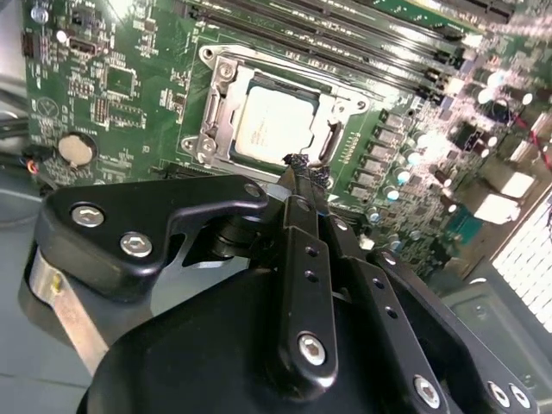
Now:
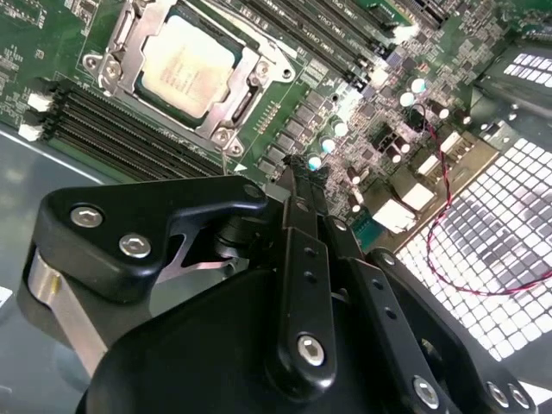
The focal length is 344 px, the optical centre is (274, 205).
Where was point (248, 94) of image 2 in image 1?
[330, 133]
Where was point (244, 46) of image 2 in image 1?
[319, 93]
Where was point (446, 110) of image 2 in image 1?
[529, 95]
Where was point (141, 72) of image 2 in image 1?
[233, 140]
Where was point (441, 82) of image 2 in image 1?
[516, 68]
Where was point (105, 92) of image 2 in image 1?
[205, 165]
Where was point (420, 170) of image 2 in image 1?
[511, 157]
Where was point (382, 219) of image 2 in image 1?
[484, 214]
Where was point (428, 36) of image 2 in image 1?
[494, 31]
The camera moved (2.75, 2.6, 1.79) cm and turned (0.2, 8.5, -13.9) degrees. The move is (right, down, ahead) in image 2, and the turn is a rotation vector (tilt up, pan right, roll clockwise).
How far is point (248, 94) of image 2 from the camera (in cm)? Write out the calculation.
Same point in image 1: (330, 133)
Lens distortion: small
Corrected for the turn = (330, 133) rotated by (-0.2, -8.5, 13.9) degrees = (294, 145)
Disparity in y = 145 − 94 = 51 px
Pixels from centre = 145 − 205 = -60 px
Depth = (focal length × move down − pixels from centre × move ahead) ÷ disparity = (344 × 2.6 − (-60) × 1.79) ÷ 51 = (894.4 − (-107.4)) ÷ 51 = 1001.8 ÷ 51 = 19.6 cm
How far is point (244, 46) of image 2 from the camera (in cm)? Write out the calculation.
Same point in image 1: (319, 93)
Lens distortion: small
Corrected for the turn = (319, 93) rotated by (-0.2, -8.5, 13.9) degrees = (293, 104)
Disparity in y = 104 − 46 = 58 px
Pixels from centre = 104 − 205 = -101 px
Depth = (focal length × move down − pixels from centre × move ahead) ÷ disparity = (344 × 2.6 − (-101) × 1.79) ÷ 58 = (894.4 − (-180.79)) ÷ 58 = 1075.19 ÷ 58 = 18.5 cm
